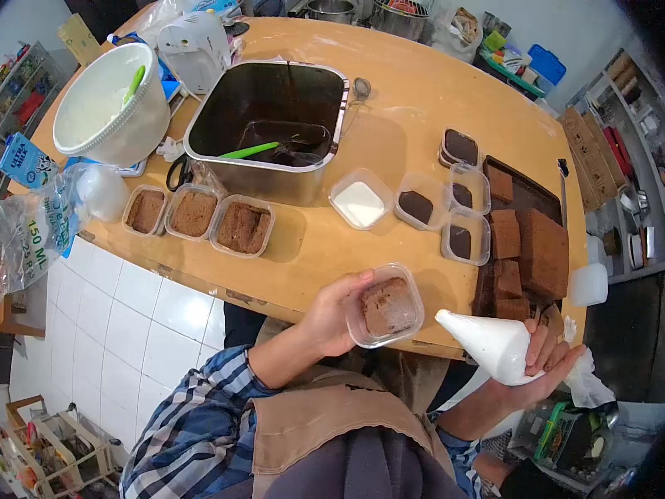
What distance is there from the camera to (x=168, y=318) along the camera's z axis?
0.97 meters

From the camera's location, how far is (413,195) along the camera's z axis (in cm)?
38.4

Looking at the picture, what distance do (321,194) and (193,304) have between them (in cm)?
92.9

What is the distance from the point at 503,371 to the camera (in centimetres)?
17.5

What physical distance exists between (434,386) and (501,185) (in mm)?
439

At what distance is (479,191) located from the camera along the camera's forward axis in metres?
0.40

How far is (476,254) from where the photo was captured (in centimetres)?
37.3

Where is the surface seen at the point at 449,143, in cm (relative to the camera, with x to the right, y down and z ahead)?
(19.5, -17.3, 36.4)

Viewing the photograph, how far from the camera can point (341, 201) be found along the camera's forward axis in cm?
36.0

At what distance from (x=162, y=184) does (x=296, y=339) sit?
0.33 meters

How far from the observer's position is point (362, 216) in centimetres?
35.7

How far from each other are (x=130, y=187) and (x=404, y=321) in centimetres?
48.9

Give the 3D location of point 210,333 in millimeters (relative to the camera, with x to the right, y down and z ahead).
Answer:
(-527, 370, 980)

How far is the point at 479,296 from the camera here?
339 mm

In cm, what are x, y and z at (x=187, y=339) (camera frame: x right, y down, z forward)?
(-64.5, 40.9, 96.1)

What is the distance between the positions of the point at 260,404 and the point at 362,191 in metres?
0.31

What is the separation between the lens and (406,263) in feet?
1.18
